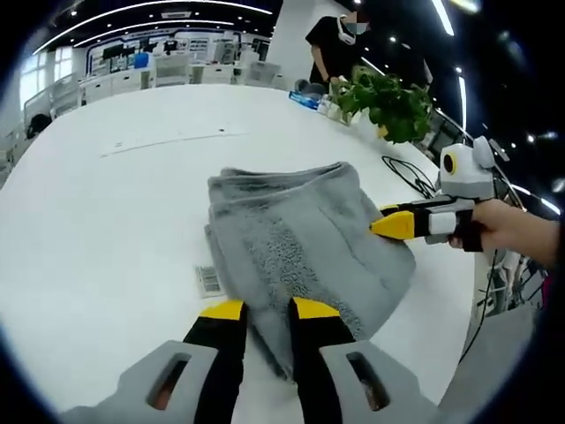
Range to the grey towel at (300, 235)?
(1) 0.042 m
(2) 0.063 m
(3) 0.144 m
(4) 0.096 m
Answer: (3) 0.144 m
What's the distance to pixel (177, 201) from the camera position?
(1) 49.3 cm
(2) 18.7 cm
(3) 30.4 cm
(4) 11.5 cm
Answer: (2) 18.7 cm
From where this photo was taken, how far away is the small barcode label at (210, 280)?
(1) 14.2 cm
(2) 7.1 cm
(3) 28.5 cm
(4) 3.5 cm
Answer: (1) 14.2 cm
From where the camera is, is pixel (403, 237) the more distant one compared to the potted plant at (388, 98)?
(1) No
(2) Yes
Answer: (1) No
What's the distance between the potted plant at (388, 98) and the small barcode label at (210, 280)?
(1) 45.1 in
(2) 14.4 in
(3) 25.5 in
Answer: (3) 25.5 in
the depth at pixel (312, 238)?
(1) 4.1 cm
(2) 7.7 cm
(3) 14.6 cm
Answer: (3) 14.6 cm
